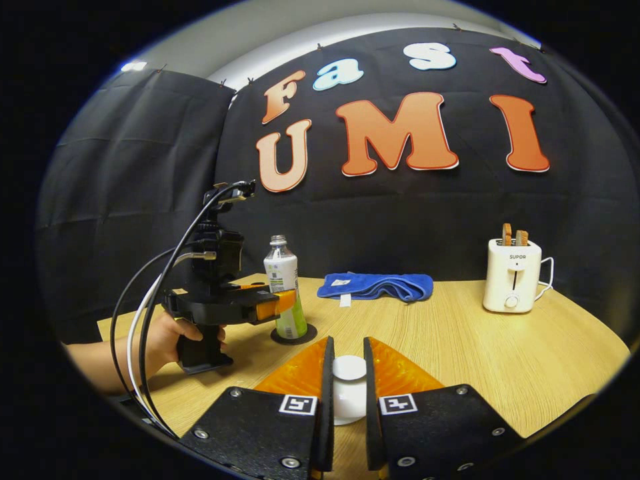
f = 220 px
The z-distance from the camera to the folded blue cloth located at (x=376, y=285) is 54 cm.
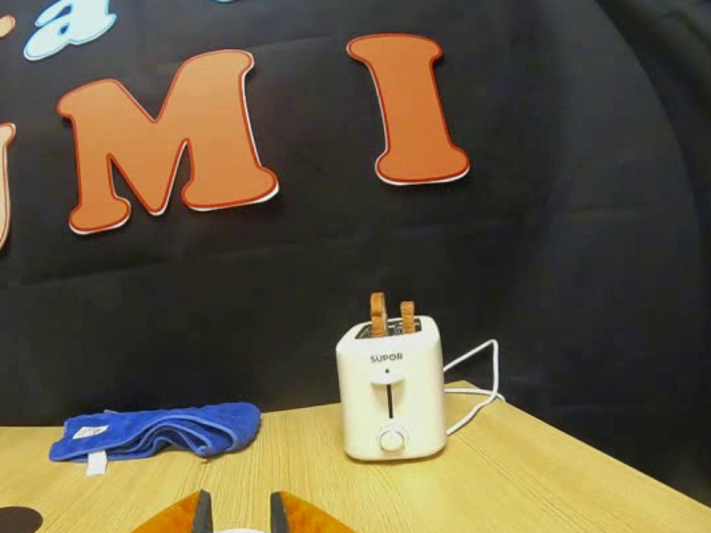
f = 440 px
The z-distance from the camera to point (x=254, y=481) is 41 cm.
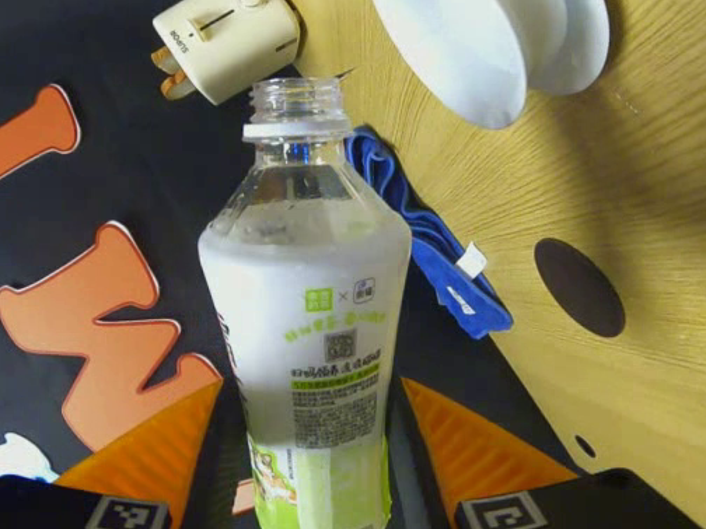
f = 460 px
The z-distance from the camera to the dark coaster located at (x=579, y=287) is 30 cm.
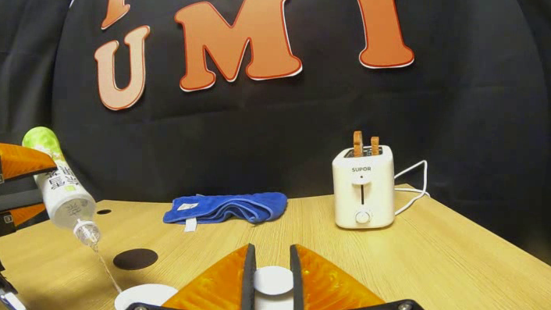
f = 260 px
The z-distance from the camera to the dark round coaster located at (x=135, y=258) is 40 cm.
